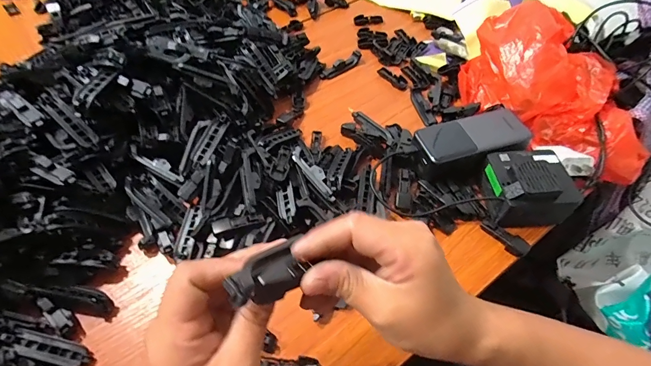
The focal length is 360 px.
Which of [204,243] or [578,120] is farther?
[578,120]

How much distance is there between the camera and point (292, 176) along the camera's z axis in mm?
396

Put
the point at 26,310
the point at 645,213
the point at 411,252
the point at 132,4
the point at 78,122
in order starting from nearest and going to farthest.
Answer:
1. the point at 411,252
2. the point at 26,310
3. the point at 78,122
4. the point at 645,213
5. the point at 132,4

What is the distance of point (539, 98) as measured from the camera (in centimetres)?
42.2

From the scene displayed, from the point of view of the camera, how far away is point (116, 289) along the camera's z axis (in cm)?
34.6

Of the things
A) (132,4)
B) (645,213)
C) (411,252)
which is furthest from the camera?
(132,4)

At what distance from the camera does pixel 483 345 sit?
0.203 m

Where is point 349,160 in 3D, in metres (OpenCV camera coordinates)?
(0.028, -0.026, 0.411)

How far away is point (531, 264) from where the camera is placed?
0.635 meters

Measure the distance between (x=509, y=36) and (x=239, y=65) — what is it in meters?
0.340

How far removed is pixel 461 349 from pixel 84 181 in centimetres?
36.6

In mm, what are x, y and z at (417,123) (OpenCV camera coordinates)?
(123, -80, 478)

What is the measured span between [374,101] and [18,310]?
0.457 meters

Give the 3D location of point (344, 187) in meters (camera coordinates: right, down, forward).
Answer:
(0.020, 0.005, 0.381)

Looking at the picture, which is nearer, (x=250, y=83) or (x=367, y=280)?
(x=367, y=280)

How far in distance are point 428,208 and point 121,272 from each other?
0.323 metres

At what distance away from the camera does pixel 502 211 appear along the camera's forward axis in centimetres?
36.9

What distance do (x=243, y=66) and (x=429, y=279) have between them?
36.6 cm

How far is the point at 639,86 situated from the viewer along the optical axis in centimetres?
44.5

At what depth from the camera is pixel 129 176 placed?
37.5cm

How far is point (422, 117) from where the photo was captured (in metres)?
0.487

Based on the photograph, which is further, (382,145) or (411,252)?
(382,145)

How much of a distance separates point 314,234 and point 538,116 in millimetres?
367
